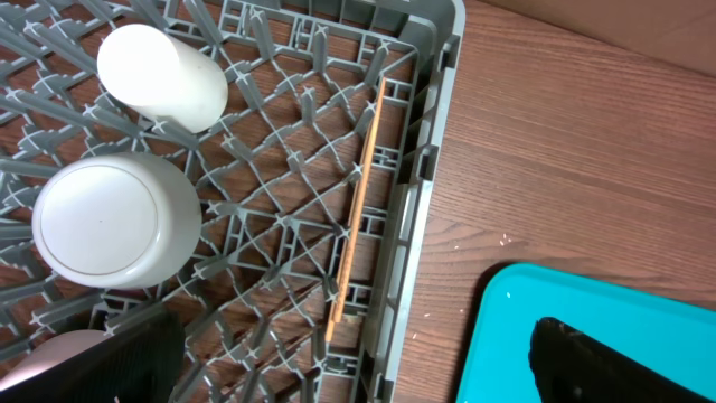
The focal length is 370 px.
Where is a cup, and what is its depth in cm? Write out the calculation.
Pixel: (162, 76)
Edge pixels: (142, 114), (181, 42)
Apparent span = √((181 - 142)² + (114 - 42)²) = 82 px
True span ≈ 6.1 cm
Depth = focal length × true span / apparent span = 370 × 6.1 / 82 = 27.5 cm
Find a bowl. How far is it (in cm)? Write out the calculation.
Pixel: (112, 218)
Edge pixels: (116, 153), (116, 288)
Apparent span = 288 - 153 = 135 px
True span ≈ 10.0 cm
Depth = focal length × true span / apparent span = 370 × 10.0 / 135 = 27.4 cm
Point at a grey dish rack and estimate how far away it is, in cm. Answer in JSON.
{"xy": [435, 112], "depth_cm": 29.9}
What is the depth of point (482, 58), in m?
0.413
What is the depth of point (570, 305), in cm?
41.0
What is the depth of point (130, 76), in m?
0.253
